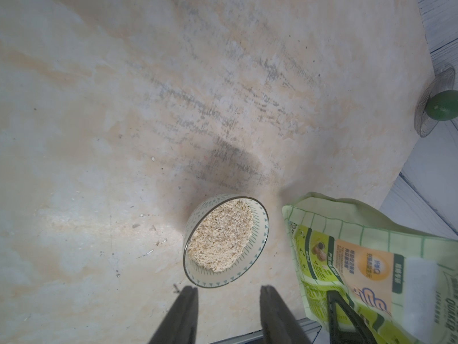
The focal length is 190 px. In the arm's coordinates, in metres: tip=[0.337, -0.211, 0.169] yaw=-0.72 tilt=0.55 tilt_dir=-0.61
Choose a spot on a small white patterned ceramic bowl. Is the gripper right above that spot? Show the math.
Small white patterned ceramic bowl: at (206, 278)
Where the gripper would land: (151, 179)
Error right in the picture ≈ 0.037 m
Error up in the picture ≈ -0.113 m
Picture right, in the arm's axes = (cos(yaw), sin(yaw)) = (cos(-0.72), sin(-0.72)) = (0.752, -0.659)
Picture up, in the arm's axes = (-sin(yaw), cos(yaw)) = (0.659, 0.752)
Move = error right × picture right + error up × picture up = 0.037 × (0.752, -0.659) + (-0.113) × (0.659, 0.752) = (-0.047, -0.109) m
Goal = tip + move = (0.337, -0.211) + (-0.047, -0.109) = (0.290, -0.320) m
Distance to move = √((-0.047)² + (-0.109)²) = 0.119 m
Lined up (within 0.02 m)? 0.119 ≥ 0.02, so no
